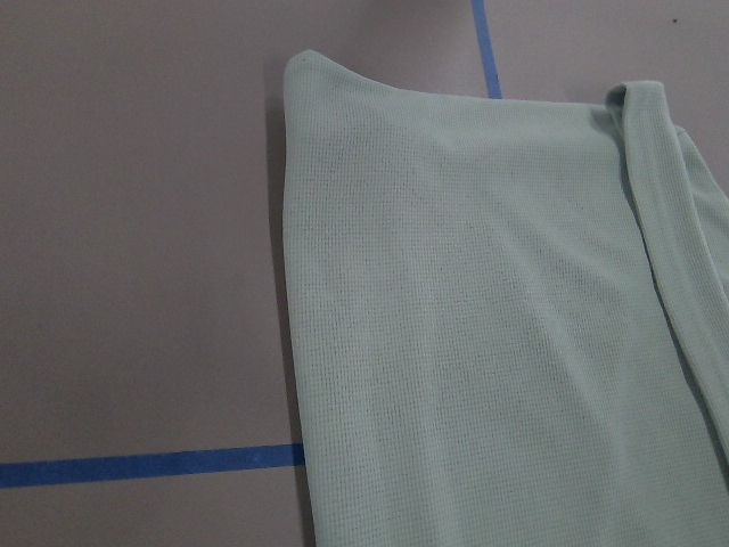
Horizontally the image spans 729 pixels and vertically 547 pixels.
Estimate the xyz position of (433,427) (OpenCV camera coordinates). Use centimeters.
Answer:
(3.4, 7.6, 26.7)

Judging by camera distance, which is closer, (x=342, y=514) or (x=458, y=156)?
(x=342, y=514)

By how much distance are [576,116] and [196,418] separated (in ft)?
1.038

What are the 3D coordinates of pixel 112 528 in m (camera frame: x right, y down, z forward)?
(-0.107, 0.106, 0.223)

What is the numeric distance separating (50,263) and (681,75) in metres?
0.464

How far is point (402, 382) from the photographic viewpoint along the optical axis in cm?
27.1

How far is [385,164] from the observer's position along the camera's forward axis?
0.317m

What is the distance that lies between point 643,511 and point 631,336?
0.316 feet

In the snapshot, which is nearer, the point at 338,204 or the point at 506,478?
the point at 506,478

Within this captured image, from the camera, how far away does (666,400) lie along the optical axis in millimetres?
308

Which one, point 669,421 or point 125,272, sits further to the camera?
point 669,421

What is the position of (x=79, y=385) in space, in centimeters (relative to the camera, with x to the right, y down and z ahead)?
(-12.9, 4.9, 23.9)

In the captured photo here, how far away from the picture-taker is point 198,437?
24.4cm

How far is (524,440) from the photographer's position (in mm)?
277

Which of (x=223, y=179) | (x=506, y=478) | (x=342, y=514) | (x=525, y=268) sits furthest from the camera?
(x=525, y=268)

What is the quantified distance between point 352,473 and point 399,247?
0.401 feet

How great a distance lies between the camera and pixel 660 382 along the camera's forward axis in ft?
1.021

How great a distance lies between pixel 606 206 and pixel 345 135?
178 millimetres

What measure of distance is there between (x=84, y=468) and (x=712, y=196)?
0.426m

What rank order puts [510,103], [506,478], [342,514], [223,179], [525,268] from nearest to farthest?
[342,514]
[506,478]
[223,179]
[525,268]
[510,103]

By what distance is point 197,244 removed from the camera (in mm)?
275

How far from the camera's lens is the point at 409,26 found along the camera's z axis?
366mm

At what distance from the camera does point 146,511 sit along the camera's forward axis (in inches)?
9.00
